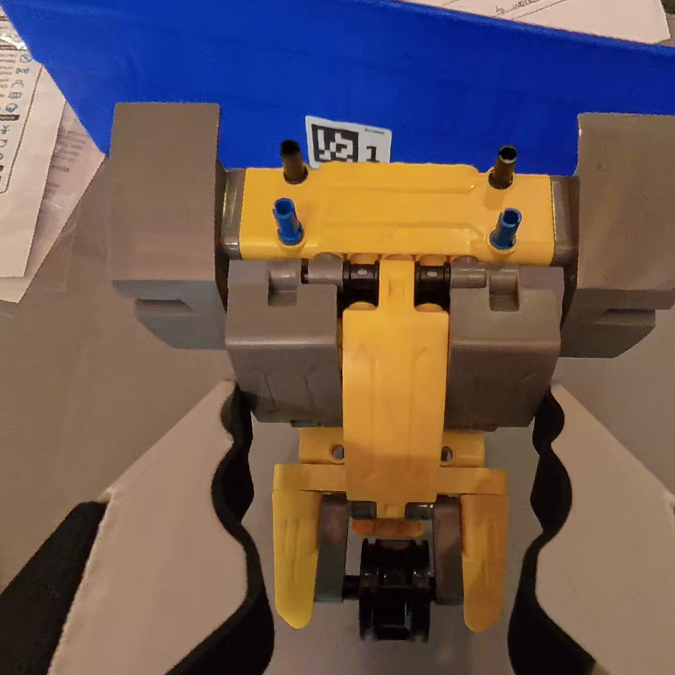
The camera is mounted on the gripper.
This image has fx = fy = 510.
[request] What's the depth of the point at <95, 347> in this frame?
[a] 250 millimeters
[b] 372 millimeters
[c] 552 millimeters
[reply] a
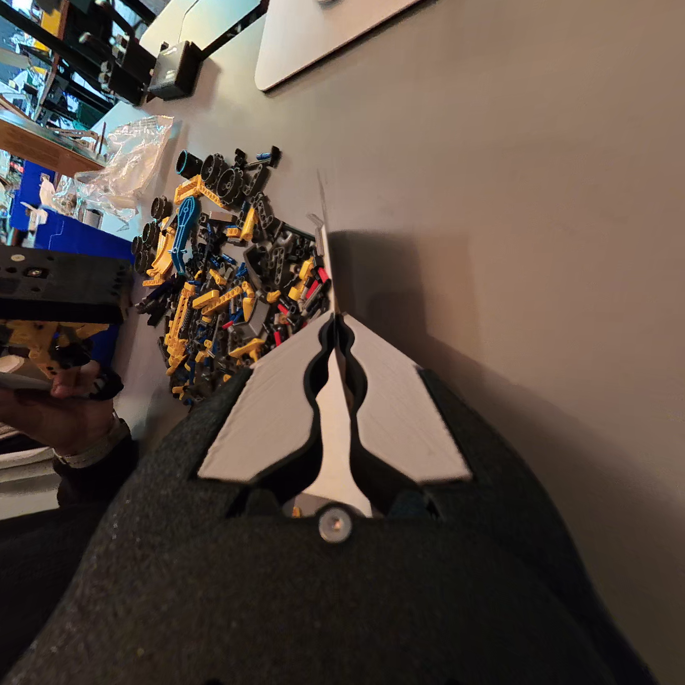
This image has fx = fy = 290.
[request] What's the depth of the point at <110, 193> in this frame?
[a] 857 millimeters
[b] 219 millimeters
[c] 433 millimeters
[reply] c
